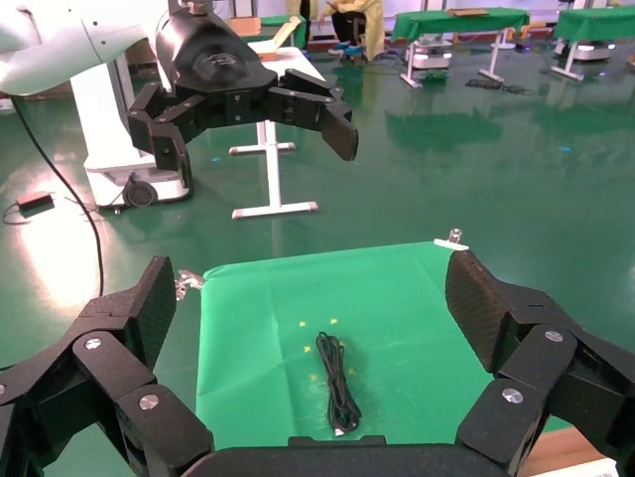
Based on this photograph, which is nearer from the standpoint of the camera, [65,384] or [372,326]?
[65,384]

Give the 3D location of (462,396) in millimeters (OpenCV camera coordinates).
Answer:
(222, 243, 681)

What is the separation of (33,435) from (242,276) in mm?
835

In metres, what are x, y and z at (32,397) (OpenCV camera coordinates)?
(-0.058, 0.032, 0.083)

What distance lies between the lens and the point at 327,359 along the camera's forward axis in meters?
0.722

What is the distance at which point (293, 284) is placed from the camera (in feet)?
2.919

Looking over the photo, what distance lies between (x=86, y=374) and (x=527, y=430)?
88 mm

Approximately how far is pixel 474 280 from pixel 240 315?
71.7cm

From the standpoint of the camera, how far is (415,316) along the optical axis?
82.1cm

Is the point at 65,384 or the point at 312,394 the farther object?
the point at 312,394

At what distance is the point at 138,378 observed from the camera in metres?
0.085

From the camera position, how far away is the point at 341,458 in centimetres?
6.7

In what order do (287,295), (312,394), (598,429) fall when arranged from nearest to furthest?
(598,429) → (312,394) → (287,295)

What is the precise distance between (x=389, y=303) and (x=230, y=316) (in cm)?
30.6

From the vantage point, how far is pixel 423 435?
2.051 feet

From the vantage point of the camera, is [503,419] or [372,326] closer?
[503,419]

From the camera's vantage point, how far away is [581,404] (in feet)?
0.326

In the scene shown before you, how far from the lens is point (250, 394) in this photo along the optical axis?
67.0 centimetres

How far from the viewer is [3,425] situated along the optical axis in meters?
0.072

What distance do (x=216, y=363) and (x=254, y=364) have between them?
64 mm

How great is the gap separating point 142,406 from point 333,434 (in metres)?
0.599

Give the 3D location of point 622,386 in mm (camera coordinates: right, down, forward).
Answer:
(63, 31, 94)

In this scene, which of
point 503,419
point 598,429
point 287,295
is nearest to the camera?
point 503,419
